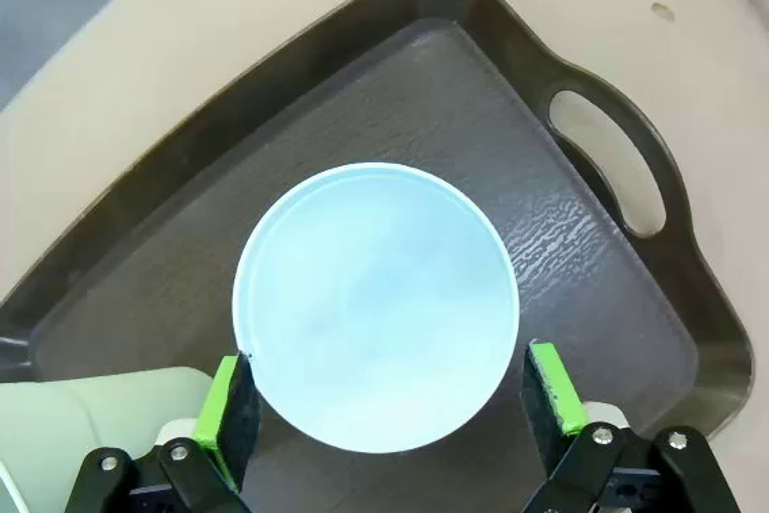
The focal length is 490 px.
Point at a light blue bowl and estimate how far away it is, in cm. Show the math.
Position in the image: (374, 298)
Opposite edges: (375, 164), (375, 452)
Size in pixels = 452 - 164 = 288 px
Physical size ~ 11.3 cm
Depth = focal length * physical size / size in pixels = 490 * 11.3 / 288 = 19.2 cm
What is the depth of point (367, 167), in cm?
19.1
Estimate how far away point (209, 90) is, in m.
0.262
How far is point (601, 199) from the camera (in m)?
0.238
